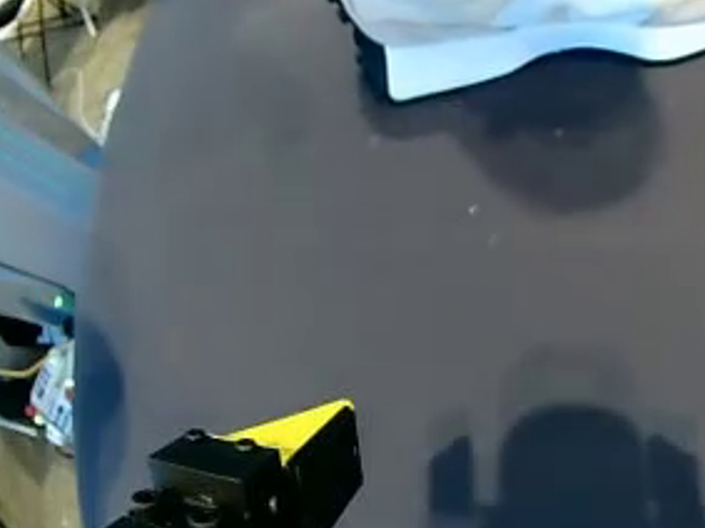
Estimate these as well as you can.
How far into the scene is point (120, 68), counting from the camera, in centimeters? 173.4 cm
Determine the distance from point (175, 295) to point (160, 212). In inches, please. 2.4 in
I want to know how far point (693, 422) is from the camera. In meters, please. 0.196 m
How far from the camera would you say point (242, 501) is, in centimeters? 7.7 cm
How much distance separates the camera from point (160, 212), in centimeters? 35.6 cm
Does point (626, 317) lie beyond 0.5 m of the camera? No
